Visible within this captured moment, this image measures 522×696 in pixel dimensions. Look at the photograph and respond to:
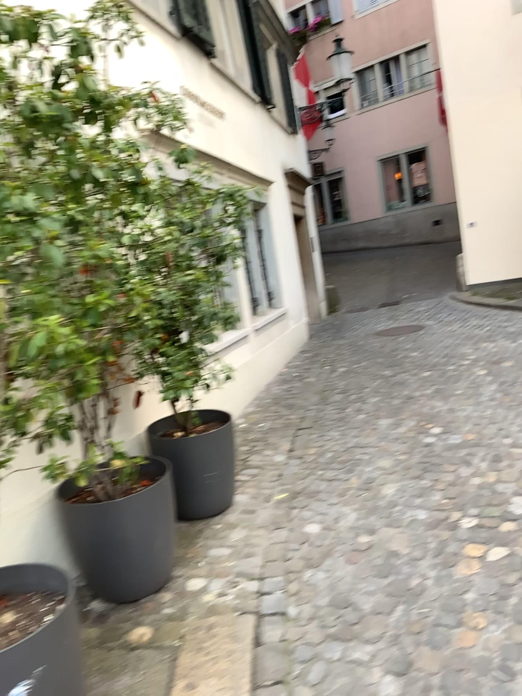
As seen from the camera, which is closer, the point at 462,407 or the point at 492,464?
the point at 492,464

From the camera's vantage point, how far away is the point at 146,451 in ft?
10.4

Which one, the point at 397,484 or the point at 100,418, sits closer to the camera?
the point at 100,418

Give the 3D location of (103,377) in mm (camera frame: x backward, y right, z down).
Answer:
(-2764, -754, 152)

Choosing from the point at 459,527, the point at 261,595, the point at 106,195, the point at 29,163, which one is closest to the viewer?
the point at 29,163

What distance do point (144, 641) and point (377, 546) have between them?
1.16 metres

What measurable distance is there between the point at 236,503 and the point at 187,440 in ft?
1.92

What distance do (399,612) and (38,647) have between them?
1377mm

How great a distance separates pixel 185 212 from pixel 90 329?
2.72 feet

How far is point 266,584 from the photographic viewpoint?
2.67 metres

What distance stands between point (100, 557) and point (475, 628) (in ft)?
5.19

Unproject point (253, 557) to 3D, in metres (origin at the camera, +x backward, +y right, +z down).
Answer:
(-2.92, -0.05, 1.06)

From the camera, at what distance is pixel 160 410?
393cm

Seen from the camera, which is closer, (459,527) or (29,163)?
(29,163)

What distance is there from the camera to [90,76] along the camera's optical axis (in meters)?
1.86

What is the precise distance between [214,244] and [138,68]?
2644 millimetres

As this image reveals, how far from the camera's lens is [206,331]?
303cm

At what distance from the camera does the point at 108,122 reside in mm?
1916

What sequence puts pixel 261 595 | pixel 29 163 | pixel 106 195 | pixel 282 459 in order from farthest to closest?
pixel 282 459 > pixel 261 595 > pixel 106 195 > pixel 29 163

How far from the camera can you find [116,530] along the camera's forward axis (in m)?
2.57

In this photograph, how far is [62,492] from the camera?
2.57 meters

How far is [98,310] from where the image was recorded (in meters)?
2.09

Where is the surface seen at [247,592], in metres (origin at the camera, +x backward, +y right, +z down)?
(-2.63, -0.07, 1.12)
